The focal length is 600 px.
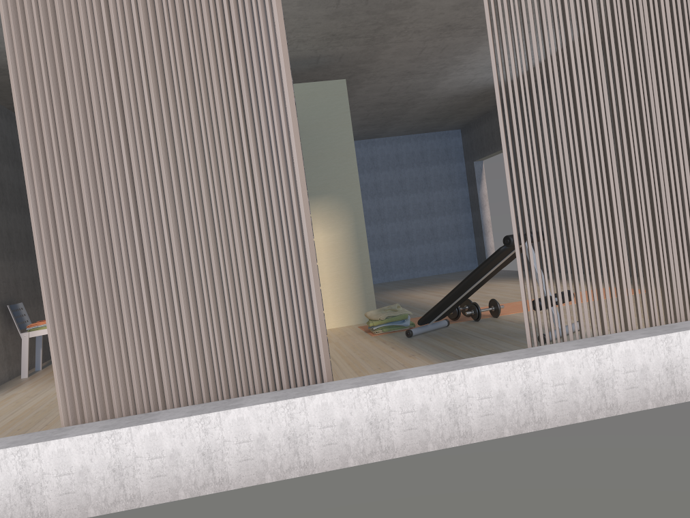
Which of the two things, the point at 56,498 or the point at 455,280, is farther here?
the point at 455,280

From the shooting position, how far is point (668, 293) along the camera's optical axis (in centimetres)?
288

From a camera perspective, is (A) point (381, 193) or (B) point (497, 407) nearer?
(B) point (497, 407)

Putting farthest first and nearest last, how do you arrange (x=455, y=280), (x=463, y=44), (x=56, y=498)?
(x=455, y=280)
(x=463, y=44)
(x=56, y=498)

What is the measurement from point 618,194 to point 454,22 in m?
3.47

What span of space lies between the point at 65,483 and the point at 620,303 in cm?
249

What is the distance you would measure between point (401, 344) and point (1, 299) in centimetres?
380

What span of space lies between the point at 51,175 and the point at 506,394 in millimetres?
2073

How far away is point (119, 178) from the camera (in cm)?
248

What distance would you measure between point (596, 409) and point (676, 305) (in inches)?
28.3

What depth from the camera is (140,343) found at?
8.25 feet

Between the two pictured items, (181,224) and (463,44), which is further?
(463,44)

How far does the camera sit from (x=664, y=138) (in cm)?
290

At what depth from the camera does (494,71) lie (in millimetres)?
2738

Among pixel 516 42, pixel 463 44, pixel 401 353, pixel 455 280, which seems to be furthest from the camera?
pixel 455 280

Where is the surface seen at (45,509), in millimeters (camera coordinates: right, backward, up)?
(-1114, -2246, -930)

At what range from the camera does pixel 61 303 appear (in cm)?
245

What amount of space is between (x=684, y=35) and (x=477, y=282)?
88.4 inches

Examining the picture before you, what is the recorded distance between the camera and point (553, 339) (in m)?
2.79

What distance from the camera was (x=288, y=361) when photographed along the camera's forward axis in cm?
260

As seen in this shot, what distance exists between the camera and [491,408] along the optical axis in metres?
2.52

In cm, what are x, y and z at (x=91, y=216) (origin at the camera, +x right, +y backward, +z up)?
(-104, -247, 18)

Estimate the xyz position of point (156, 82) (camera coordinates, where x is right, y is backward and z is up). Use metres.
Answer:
(-0.79, -2.53, 0.74)
